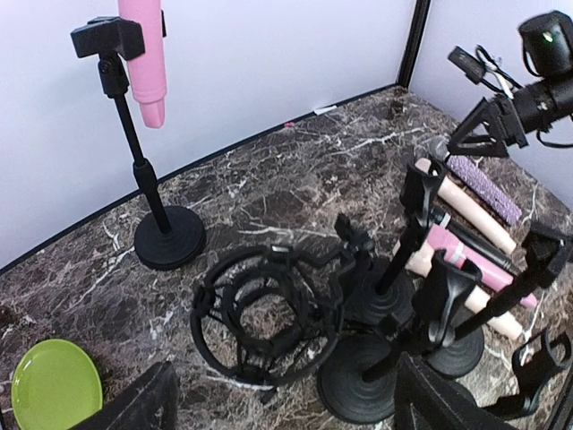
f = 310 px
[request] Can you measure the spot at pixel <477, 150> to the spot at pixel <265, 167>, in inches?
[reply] ~13.7 inches.
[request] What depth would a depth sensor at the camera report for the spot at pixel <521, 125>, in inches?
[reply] ~10.6 inches.
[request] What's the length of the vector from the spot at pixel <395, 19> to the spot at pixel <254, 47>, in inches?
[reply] ~17.1 inches.
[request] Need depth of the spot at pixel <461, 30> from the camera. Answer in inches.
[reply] ~24.1 inches.
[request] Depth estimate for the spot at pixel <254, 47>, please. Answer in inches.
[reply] ~18.9 inches.
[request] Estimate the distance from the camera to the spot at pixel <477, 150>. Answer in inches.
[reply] ~12.3 inches.
